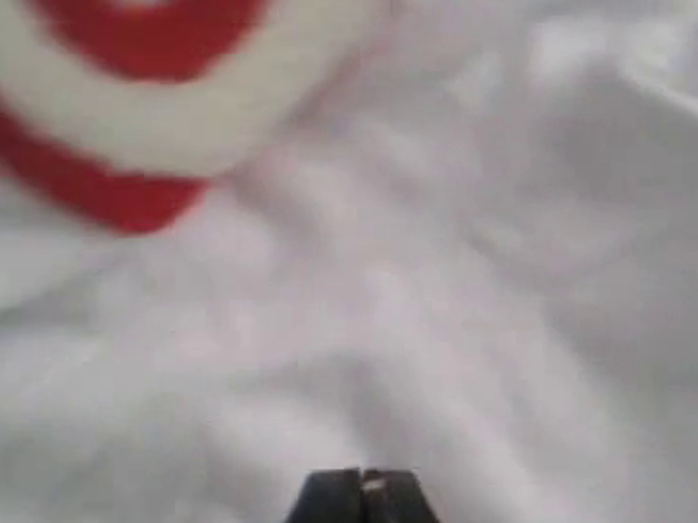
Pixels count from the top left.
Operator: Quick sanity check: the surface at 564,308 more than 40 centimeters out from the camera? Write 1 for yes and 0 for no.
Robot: 0
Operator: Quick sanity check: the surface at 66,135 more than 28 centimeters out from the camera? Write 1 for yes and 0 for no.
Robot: 0
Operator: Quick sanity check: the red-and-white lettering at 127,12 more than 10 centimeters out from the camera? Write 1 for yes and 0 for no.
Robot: 1
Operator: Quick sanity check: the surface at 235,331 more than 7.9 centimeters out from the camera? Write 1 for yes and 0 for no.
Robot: 1
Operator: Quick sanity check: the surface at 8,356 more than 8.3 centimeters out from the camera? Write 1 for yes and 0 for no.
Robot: 1
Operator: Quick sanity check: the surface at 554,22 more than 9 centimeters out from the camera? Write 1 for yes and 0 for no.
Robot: 1
